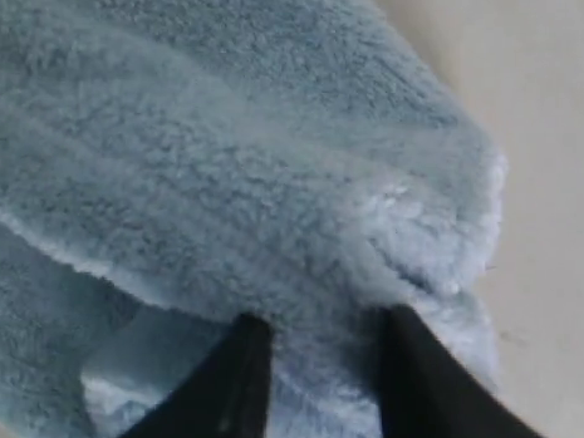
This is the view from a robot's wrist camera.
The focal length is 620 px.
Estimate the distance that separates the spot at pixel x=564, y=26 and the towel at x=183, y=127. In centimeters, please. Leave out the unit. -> 11.0
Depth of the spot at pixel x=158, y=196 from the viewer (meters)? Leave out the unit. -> 0.124
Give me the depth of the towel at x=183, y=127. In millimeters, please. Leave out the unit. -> 127
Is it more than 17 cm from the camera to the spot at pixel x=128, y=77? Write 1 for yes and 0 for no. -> 0
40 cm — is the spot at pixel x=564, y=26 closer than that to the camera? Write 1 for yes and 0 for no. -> 1
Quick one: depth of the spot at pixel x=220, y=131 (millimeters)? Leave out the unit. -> 128
